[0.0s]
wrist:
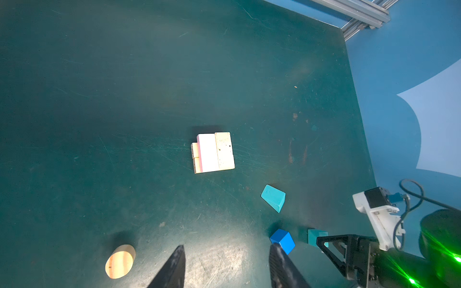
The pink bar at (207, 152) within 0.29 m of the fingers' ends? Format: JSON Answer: {"value": true}
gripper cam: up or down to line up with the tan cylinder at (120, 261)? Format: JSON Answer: {"value": "down"}
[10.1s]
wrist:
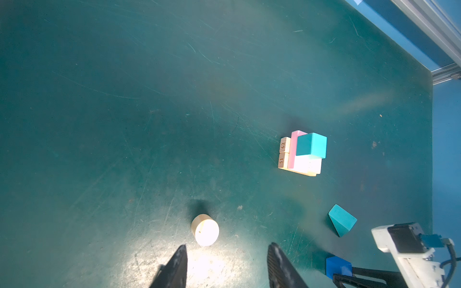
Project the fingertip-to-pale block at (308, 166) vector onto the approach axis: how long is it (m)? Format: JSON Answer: {"value_m": 0.166}
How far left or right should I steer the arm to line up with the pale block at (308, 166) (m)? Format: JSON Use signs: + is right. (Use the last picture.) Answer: {"right_m": 0.135}
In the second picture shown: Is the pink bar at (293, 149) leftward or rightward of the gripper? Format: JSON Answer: {"value": "right"}
